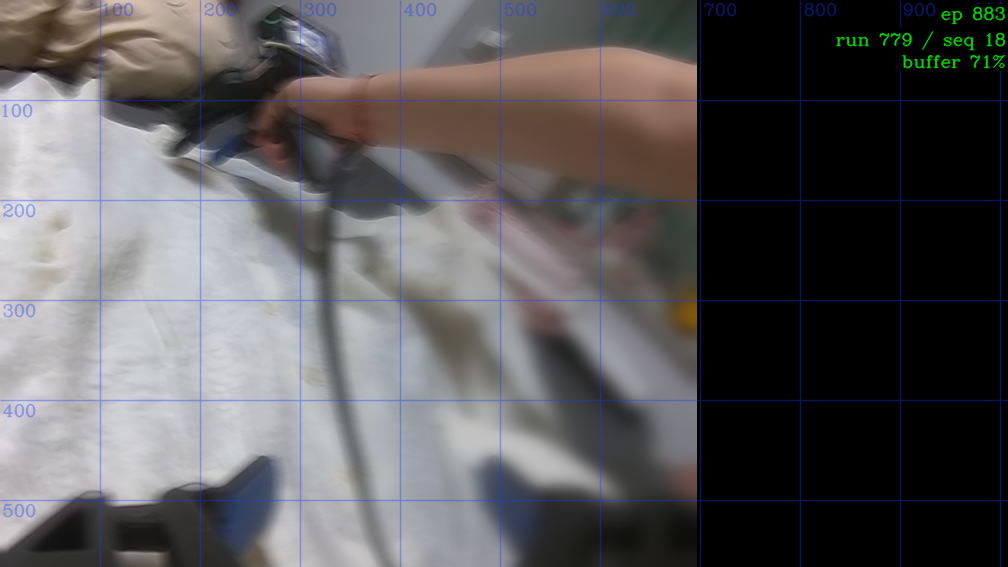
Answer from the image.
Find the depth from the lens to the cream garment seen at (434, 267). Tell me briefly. Around 495 mm.
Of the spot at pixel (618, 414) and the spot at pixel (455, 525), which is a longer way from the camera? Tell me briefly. The more distant is the spot at pixel (618, 414).
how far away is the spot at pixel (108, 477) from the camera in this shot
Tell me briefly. 134 mm, roughly.
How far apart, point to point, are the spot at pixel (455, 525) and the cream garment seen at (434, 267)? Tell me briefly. approx 315 mm
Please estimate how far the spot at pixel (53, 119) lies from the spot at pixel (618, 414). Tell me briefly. roughly 779 mm
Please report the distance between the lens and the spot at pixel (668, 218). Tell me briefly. 1267 mm.
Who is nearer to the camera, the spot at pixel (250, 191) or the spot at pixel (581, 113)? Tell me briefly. Pretty sure it's the spot at pixel (581, 113).
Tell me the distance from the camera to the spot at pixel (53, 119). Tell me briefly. Around 323 mm.
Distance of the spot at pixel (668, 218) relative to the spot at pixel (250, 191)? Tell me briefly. They're about 1367 mm apart.
